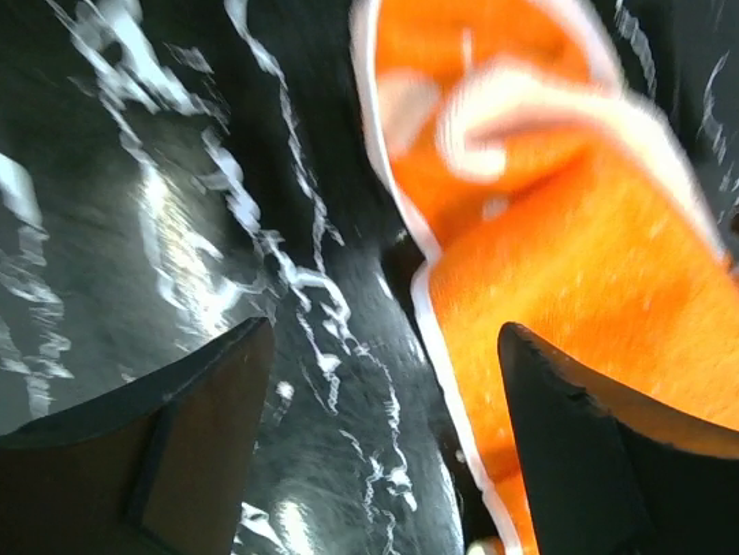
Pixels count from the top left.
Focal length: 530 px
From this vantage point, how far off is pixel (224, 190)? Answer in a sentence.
Looking through the camera, pixel (224, 190) is about 190mm away.
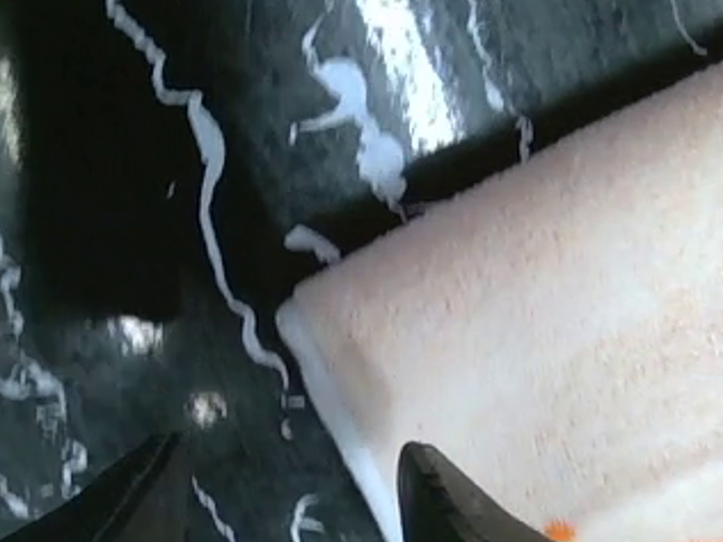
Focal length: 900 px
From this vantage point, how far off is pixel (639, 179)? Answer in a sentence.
Looking through the camera, pixel (639, 179) is about 163mm away.
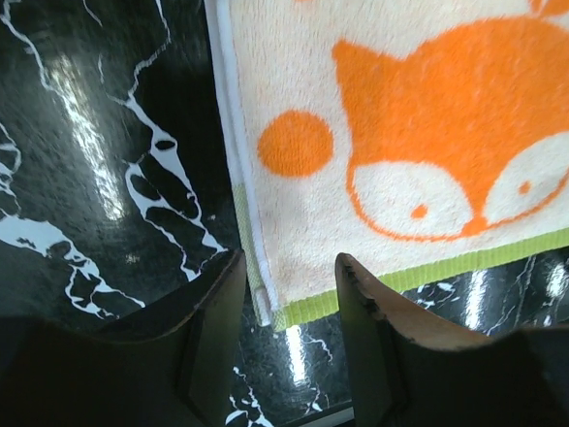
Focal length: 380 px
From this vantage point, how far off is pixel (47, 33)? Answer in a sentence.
Looking through the camera, pixel (47, 33) is about 123mm away.
